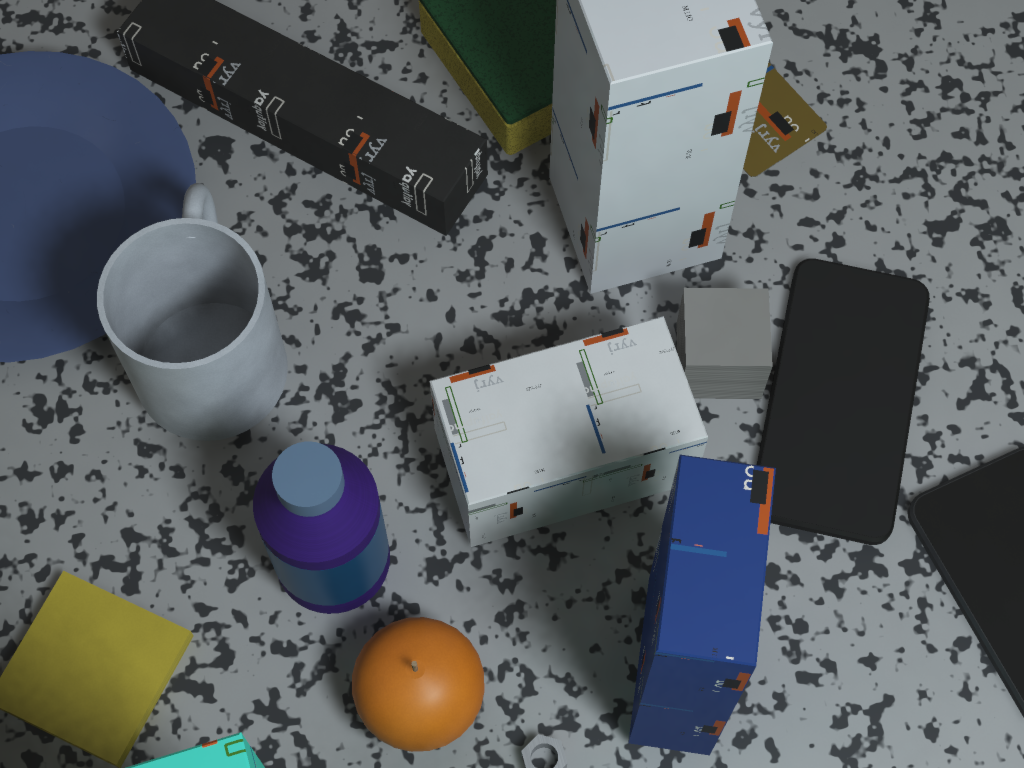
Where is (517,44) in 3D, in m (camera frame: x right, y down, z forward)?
(0.003, -0.181, 0.947)

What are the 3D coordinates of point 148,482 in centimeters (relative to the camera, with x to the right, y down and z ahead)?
(-18.2, 4.9, 89.1)

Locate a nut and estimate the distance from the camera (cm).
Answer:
(544, 743), 83.0 cm

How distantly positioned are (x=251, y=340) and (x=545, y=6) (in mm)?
262

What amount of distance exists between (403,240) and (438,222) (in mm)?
23

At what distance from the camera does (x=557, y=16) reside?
2.680ft

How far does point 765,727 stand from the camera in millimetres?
843

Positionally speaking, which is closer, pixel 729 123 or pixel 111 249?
pixel 729 123

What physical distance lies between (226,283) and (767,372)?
0.276 meters

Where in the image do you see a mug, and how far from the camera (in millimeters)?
[193, 316], 922 millimeters

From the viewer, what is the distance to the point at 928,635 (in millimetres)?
860

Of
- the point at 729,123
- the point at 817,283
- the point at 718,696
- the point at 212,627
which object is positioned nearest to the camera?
the point at 718,696

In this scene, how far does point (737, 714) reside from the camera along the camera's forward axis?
84.5 centimetres

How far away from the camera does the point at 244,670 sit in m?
0.854

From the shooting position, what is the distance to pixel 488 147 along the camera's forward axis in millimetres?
966

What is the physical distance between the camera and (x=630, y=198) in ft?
2.774

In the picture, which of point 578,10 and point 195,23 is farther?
point 195,23

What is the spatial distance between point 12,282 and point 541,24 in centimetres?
31.1

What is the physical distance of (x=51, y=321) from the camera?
0.913 m
